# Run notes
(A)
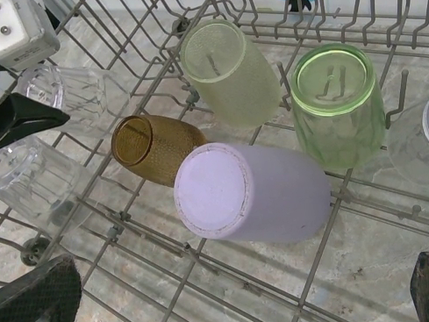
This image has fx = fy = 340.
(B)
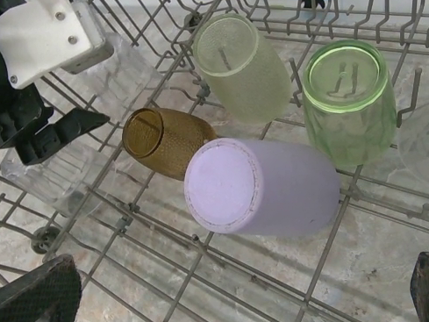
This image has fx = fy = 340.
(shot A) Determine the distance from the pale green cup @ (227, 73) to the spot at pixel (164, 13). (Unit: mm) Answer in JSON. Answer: {"estimate_mm": 416}
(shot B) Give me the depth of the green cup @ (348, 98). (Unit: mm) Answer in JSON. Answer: {"estimate_mm": 248}
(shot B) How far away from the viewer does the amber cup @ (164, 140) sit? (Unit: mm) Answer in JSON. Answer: {"estimate_mm": 318}
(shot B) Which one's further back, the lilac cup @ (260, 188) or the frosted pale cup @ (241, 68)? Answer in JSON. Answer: {"estimate": "frosted pale cup"}
